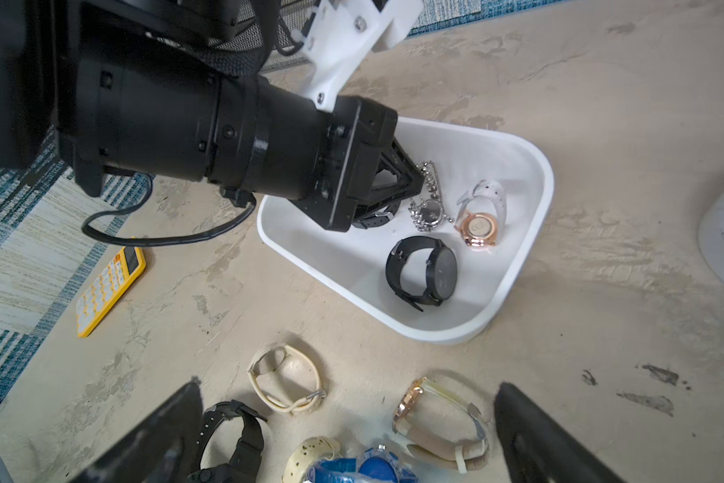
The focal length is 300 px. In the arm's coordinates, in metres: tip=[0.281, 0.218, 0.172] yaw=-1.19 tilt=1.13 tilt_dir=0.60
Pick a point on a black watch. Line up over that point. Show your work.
Black watch: at (440, 270)
Spot straight below the gripper: (441, 438)
Offset right in the picture: about 0.023 m
Offset up in the picture: about 0.105 m
Picture right, in the arm's axes = (cos(yaw), sin(yaw)) = (cos(-1.19), sin(-1.19)) = (0.372, -0.928)
Picture up, in the arm's axes = (-sin(yaw), cos(yaw)) = (0.928, 0.372)
Move = offset right * picture right + offset up * picture up = 0.023 * (0.372, -0.928) + 0.105 * (0.928, 0.372) = (0.106, 0.018) m
Target = tip + move = (0.281, 0.218) + (0.106, 0.018) = (0.387, 0.236) m
Distance to move = sqrt(0.106^2 + 0.018^2) = 0.108 m
Lined up to begin with (within 0.02 m)? 0.108 >= 0.02, so no
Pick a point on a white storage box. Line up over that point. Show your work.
White storage box: at (470, 154)
Spot straight below the gripper: (441, 438)
Offset right in the picture: about 0.067 m
Offset up in the picture: about 0.197 m
Picture right, in the arm's axes = (cos(yaw), sin(yaw)) = (cos(-1.19), sin(-1.19)) = (0.372, -0.928)
Picture up, in the arm's axes = (-sin(yaw), cos(yaw)) = (0.928, 0.372)
Move = offset right * picture right + offset up * picture up = 0.067 * (0.372, -0.928) + 0.197 * (0.928, 0.372) = (0.208, 0.011) m
Target = tip + move = (0.281, 0.218) + (0.208, 0.011) = (0.489, 0.229) m
Distance to move = sqrt(0.208^2 + 0.011^2) = 0.208 m
Lined up to begin with (within 0.02 m)? 0.208 >= 0.02, so no
